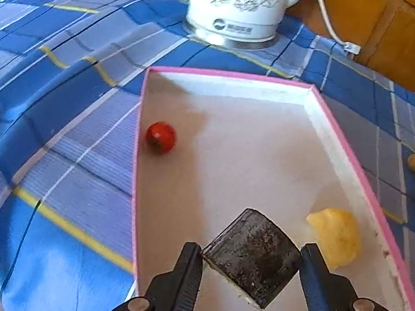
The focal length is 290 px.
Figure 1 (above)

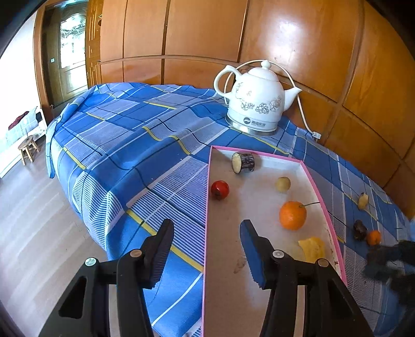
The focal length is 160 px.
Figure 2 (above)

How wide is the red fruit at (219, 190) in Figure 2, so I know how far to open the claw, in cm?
2.7 cm
